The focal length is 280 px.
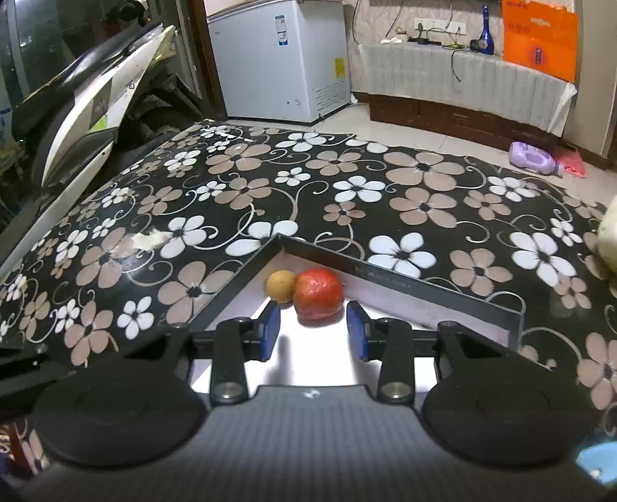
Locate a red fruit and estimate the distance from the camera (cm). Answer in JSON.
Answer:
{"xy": [319, 294], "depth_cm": 17.3}

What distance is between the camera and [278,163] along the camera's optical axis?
38.0cm

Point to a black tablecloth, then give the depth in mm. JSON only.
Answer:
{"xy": [385, 185], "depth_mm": 311}

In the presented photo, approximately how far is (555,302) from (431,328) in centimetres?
12.2

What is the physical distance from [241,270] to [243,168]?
235mm

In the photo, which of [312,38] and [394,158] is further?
[312,38]

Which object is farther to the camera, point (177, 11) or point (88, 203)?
point (177, 11)

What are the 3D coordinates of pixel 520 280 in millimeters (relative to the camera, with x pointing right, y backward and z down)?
(171, -190, 35)

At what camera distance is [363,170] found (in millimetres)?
340

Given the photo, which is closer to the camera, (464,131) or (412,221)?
(412,221)

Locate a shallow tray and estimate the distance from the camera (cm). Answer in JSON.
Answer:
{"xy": [435, 290], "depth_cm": 15.1}

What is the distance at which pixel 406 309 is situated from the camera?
0.559 ft

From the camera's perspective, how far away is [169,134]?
3.519 ft

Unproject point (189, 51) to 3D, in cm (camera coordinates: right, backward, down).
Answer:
(-94.9, -170.8, -142.2)

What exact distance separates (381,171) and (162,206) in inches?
11.16

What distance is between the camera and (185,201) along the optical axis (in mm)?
339

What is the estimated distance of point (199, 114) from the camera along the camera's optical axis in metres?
1.173

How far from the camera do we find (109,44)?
0.643m

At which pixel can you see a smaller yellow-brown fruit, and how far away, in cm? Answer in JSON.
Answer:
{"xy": [281, 285], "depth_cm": 19.3}

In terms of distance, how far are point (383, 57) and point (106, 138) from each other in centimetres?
141.4

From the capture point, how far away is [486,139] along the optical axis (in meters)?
1.288
